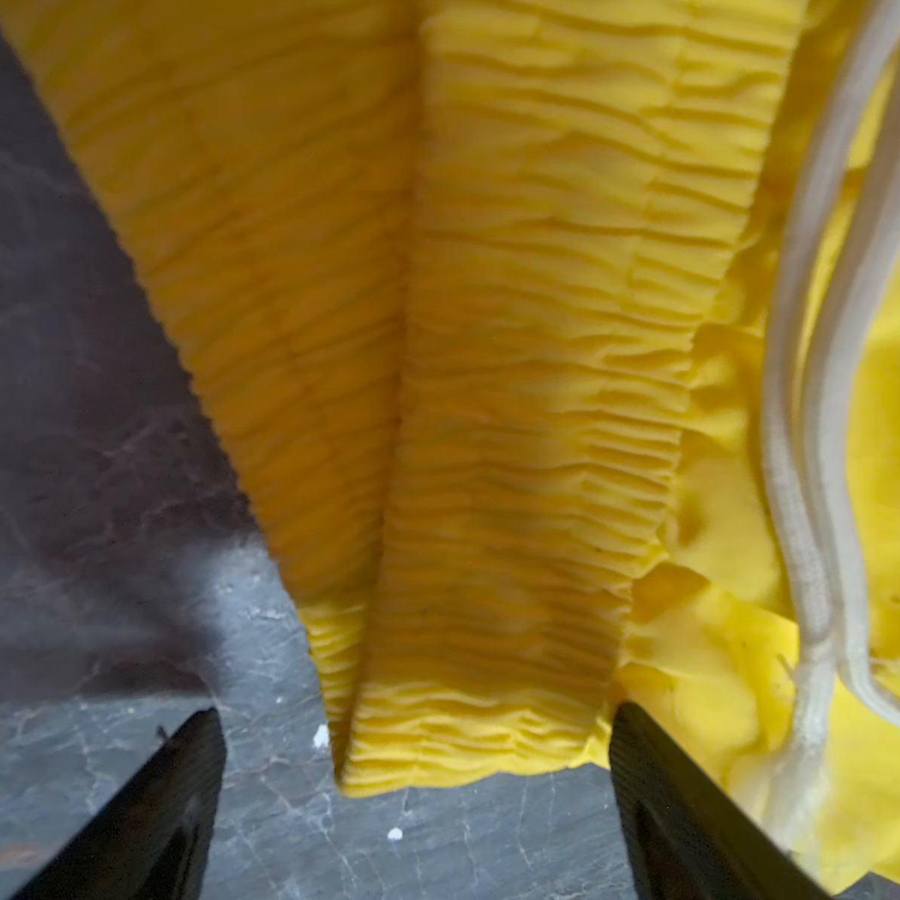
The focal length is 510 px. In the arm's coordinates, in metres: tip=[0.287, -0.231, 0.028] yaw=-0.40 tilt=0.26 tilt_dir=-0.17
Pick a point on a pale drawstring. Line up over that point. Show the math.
Pale drawstring: pixel (808, 495)
Spot straight below the gripper: (411, 740)
Offset right in the image ≈ 0.058 m
Offset up in the image ≈ 0.047 m
Image right, in the arm's axes = (cos(yaw), sin(yaw)) = (cos(-0.40), sin(-0.40)) = (0.921, -0.389)
Image up, in the arm's axes = (-sin(yaw), cos(yaw)) = (0.389, 0.921)
Move = offset right * image right + offset up * image up = 0.058 * (0.921, -0.389) + 0.047 * (0.389, 0.921) = (0.072, 0.021) m
New position = tip + move = (0.287, -0.231) + (0.072, 0.021) = (0.359, -0.210) m
Length of the move = sqrt(0.072^2 + 0.021^2) = 0.075 m
Lined up to begin with (within 0.02 m)? 0.075 >= 0.02, so no
